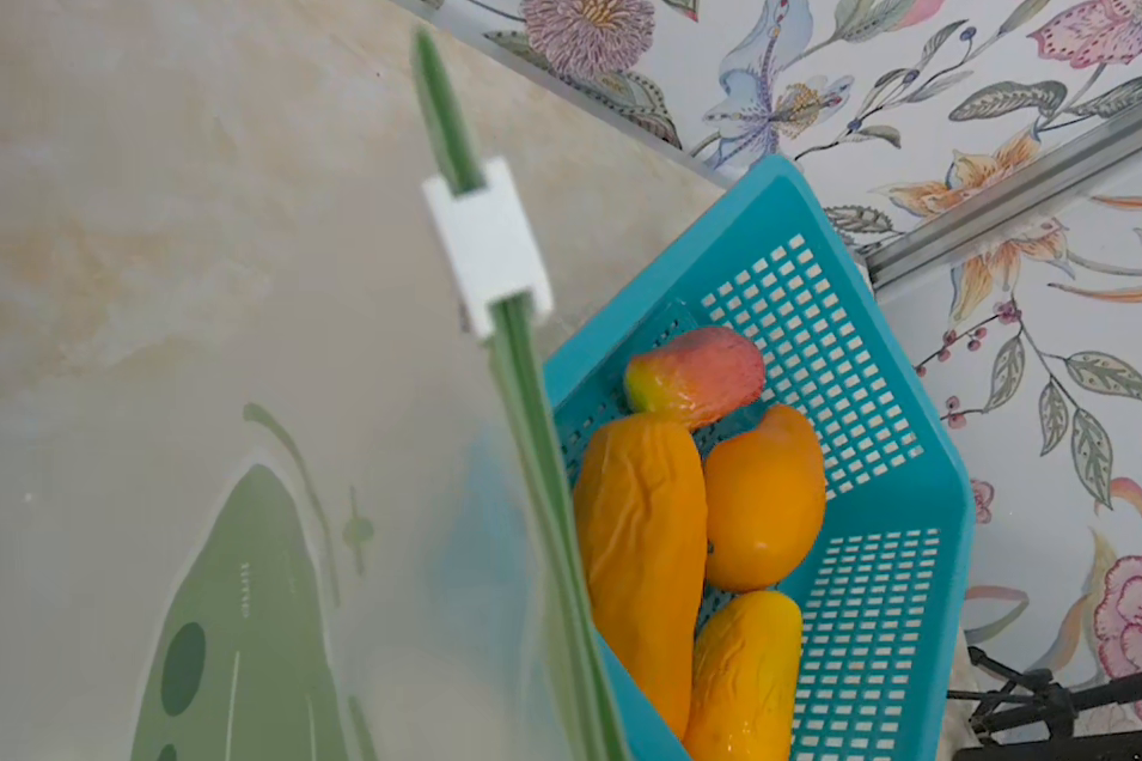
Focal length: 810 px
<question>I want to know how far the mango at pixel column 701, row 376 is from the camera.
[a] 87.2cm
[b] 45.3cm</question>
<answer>b</answer>
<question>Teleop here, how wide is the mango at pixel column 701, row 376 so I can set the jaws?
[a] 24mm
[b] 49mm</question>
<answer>b</answer>
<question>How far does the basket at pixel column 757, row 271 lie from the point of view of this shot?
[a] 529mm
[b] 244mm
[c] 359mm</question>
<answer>a</answer>
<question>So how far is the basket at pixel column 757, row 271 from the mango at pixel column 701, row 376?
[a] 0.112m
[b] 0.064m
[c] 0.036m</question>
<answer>a</answer>
